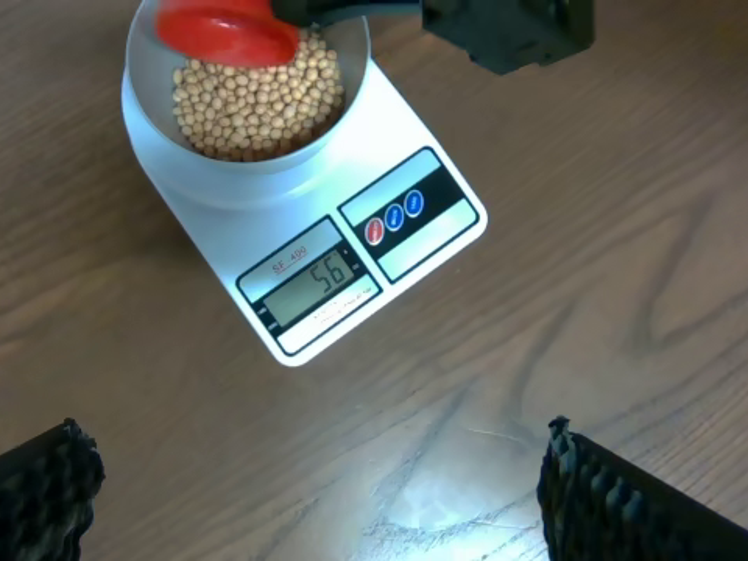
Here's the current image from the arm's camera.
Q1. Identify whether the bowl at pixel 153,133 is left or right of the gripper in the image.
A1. That's left.

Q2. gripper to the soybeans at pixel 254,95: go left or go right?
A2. Pretty sure it's left.

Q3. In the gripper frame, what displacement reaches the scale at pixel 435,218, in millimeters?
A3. The gripper should go 67 mm to the right, 27 mm down and 215 mm forward.

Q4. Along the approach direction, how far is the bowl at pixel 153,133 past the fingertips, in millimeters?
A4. Approx. 189 mm.

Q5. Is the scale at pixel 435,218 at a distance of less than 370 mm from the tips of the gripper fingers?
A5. Yep

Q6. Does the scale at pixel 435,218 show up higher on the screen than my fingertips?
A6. Yep.

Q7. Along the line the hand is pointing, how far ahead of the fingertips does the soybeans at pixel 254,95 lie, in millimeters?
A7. That'd be 222 mm.

